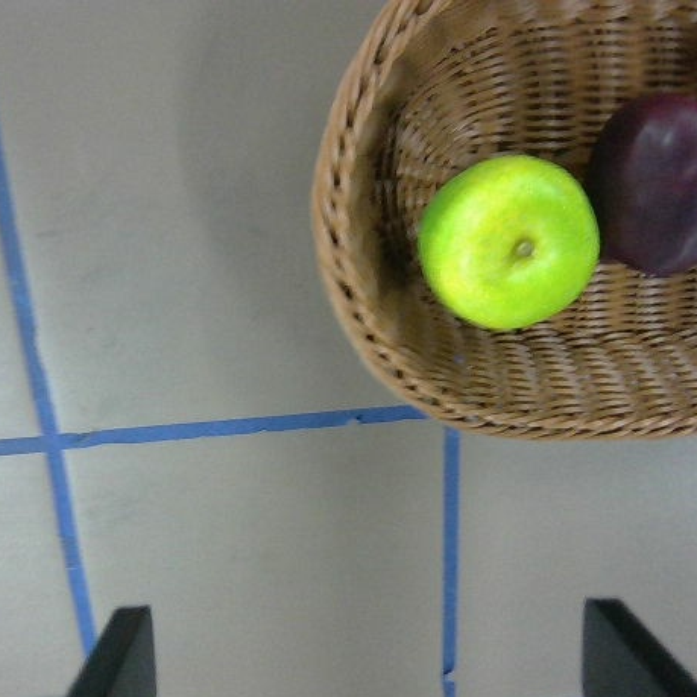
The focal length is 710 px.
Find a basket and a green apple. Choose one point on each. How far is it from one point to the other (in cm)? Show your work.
Basket: at (354, 289), depth ≈ 32.5 cm
Green apple: at (510, 240), depth ≈ 31.8 cm
Gap across the image ≈ 7.3 cm
Depth gap = 32.5 − 31.8 = 0.7 cm
Distance = √(gap across the image² + depth gap²) = √(7.3² + 0.7²) = 7.3 cm
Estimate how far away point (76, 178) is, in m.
0.363
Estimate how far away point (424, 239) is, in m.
0.334
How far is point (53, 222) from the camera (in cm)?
36.8
